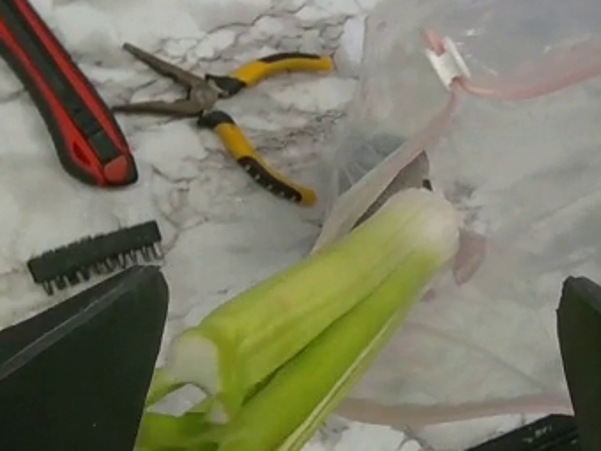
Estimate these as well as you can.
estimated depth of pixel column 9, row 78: 17 inches
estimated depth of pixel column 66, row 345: 4 inches
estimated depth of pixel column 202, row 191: 19 inches
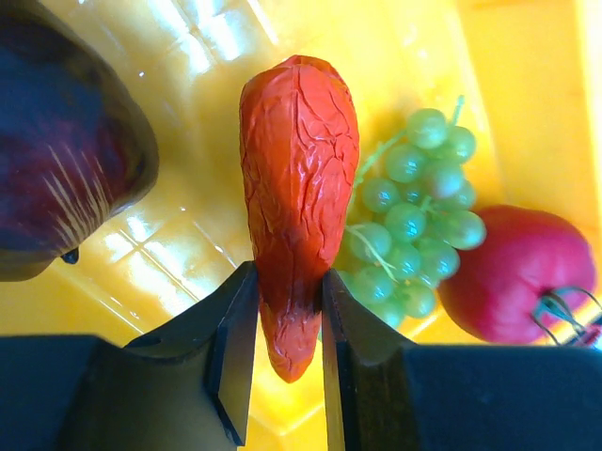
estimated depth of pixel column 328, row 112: 4 inches
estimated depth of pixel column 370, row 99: 7 inches
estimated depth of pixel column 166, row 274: 7 inches
